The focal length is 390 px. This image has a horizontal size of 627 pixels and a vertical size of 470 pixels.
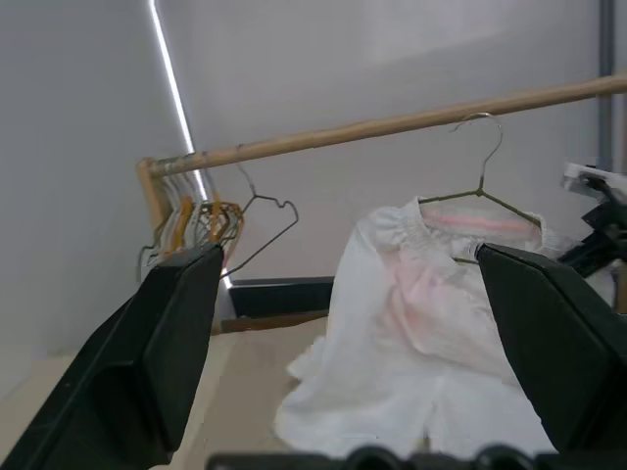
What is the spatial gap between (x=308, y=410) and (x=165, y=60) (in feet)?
4.106

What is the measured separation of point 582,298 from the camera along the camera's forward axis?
72 millimetres

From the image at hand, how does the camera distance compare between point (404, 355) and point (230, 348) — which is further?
point (230, 348)

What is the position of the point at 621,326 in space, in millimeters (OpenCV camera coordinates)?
(53, 15, 65)

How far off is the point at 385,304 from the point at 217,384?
0.968 ft

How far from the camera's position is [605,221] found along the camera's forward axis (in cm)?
34.5

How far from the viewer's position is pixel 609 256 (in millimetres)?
349

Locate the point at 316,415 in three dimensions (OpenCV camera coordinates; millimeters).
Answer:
(5, 203, 436)

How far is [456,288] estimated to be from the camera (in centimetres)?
41.7

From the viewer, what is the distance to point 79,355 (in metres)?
0.065

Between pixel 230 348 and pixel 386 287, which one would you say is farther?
pixel 230 348

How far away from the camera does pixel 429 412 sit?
0.407 m

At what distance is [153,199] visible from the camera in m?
0.661

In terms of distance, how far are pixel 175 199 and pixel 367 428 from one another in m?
0.480

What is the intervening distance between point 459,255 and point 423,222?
5.4 cm

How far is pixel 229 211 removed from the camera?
0.767m

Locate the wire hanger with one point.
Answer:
(481,187)

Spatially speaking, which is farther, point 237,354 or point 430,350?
point 237,354
